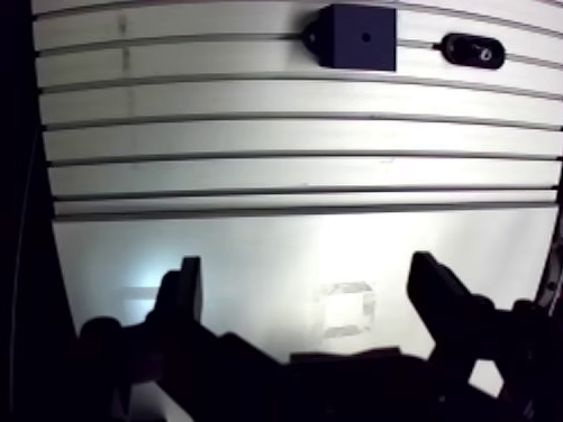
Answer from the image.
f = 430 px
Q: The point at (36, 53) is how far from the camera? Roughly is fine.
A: Approximately 0.47m
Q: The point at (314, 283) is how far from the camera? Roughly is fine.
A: Approximately 0.61m
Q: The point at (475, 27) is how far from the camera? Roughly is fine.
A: Approximately 0.52m
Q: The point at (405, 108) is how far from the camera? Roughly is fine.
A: Approximately 0.55m
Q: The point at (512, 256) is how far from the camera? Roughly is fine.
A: Approximately 0.65m
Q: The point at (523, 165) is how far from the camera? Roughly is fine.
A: Approximately 0.61m
